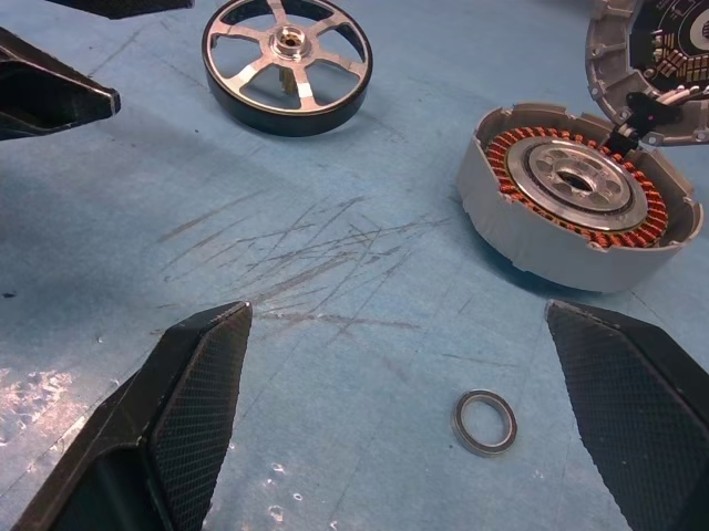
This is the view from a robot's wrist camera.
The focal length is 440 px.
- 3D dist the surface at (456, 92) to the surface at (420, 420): 212 mm
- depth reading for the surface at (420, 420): 136 mm
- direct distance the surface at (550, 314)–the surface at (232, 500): 94 mm
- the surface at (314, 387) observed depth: 138 mm
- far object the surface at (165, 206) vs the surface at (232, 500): the surface at (165, 206)
